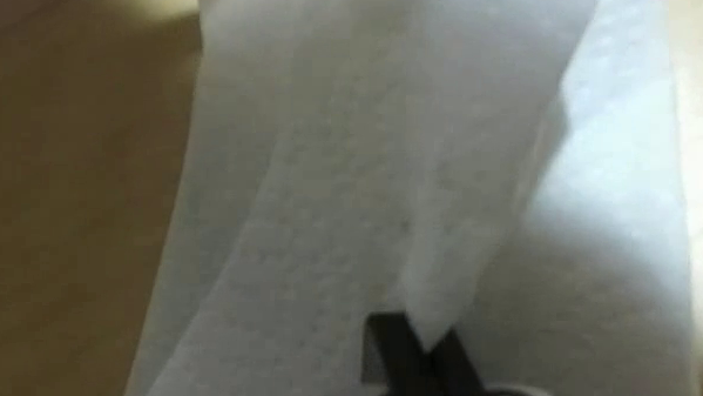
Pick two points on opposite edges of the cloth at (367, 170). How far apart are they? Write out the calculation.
Actual size ≈ 10.2 cm
Opposite edges: (178, 188), (677, 141)
Size in pixels = √((677 − 178)² + (188 − 141)²) = 501 px
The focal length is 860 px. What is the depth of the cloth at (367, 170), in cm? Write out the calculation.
Depth = focal length × actual size ÷ size in pixels = 860 × 10.2 ÷ 501 = 17.5 cm
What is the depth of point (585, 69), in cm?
17.0
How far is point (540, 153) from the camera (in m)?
0.168
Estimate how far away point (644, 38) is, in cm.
16.8
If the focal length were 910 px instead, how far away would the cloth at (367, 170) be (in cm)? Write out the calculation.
Depth = focal length × actual size ÷ size in pixels = 910 × 10.2 ÷ 501 = 18.5 cm
